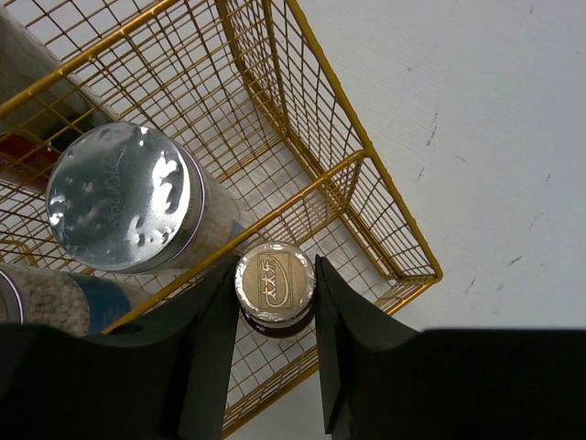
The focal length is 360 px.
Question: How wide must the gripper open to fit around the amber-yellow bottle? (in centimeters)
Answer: My estimate is 2.6 cm.

